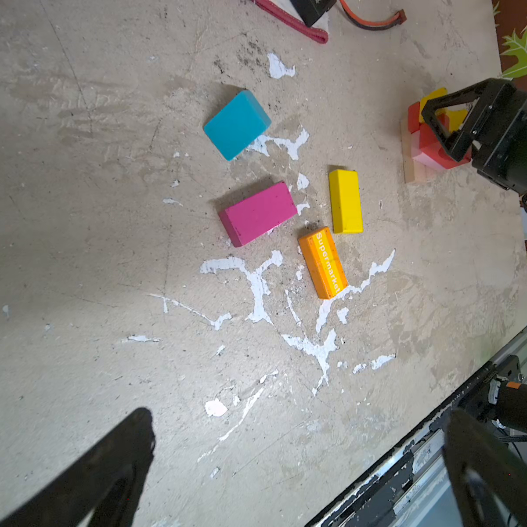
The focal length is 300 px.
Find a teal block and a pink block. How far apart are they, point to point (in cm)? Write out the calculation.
Teal block: pixel (240, 123), depth ≈ 22.4 cm
Pink block: pixel (249, 218), depth ≈ 22.8 cm
Difference across the image ≈ 6.7 cm
Depth difference = 22.8 - 22.4 = 0.4 cm
Distance = √(difference across the image² + depth difference²) = √(6.7² + 0.4²) = 6.7 cm
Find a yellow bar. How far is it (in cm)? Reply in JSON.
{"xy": [345, 202], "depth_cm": 29.0}
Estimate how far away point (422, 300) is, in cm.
37.9
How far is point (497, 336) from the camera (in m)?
0.500
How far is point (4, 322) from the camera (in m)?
0.157
